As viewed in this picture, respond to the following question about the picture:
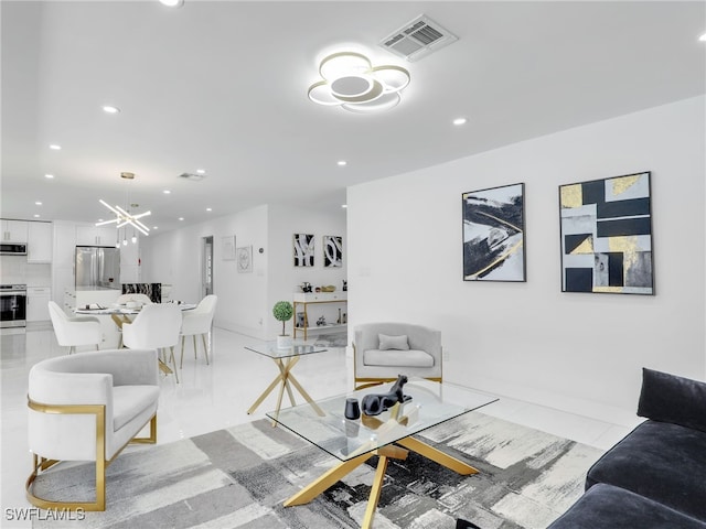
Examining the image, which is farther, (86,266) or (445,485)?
(86,266)

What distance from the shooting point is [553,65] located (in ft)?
8.24

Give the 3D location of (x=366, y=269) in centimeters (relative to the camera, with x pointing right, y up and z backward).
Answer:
(20, -7, -568)

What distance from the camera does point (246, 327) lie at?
8.13m

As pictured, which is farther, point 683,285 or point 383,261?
point 383,261

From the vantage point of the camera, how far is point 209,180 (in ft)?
18.1

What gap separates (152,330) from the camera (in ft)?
14.9

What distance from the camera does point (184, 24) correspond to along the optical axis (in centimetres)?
208

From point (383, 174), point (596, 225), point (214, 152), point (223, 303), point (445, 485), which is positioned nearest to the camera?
point (445, 485)

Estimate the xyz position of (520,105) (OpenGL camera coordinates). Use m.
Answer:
(1.31, 1.25, -3.10)

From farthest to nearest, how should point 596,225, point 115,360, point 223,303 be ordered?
point 223,303, point 596,225, point 115,360

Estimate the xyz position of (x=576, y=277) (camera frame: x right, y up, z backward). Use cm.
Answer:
(200, -11, -355)

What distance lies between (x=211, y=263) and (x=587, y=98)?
8874mm

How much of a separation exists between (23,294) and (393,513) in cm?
1074

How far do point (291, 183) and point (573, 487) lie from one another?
4.79 m

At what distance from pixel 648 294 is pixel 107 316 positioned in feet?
23.1

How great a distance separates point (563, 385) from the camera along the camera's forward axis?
364 cm

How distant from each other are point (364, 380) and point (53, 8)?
3495 mm

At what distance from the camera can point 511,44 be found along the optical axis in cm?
229

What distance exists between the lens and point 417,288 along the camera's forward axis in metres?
4.96

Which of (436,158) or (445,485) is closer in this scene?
(445,485)

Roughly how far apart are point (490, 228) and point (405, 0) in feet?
9.01

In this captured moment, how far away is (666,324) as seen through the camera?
3.08 metres
